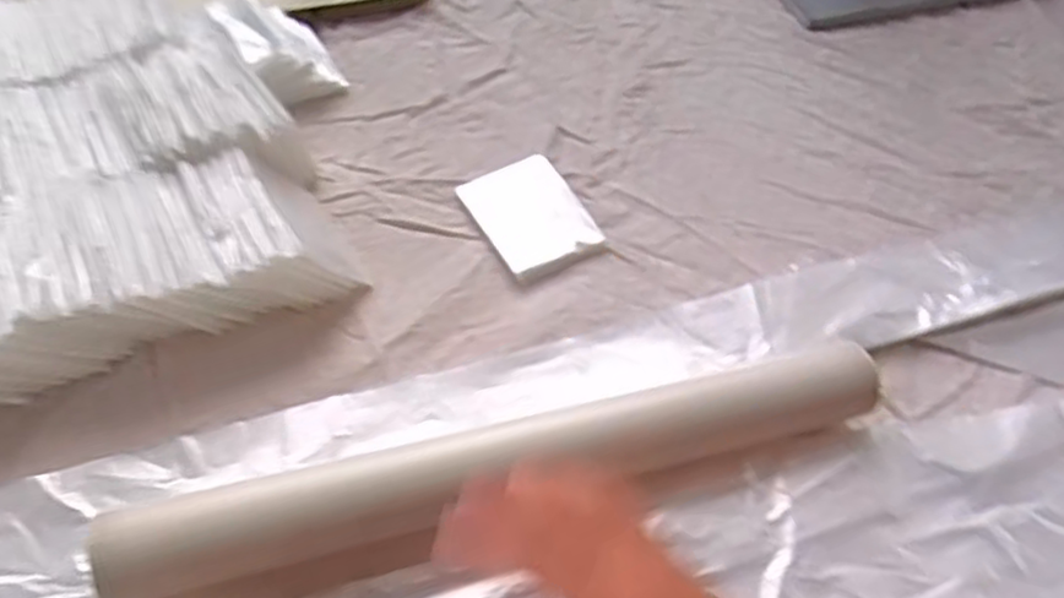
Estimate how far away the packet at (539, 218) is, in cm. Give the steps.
Endpoints: (497, 169), (565, 265)
Actual size ≈ 7.3 cm
Size in pixels = √((565 − 497)² + (265 − 169)²) = 118 px
Focal length ≈ 820 px
Distance = focal length × actual size / size in pixels = 820 × 7.3 / 118 = 50.7 cm
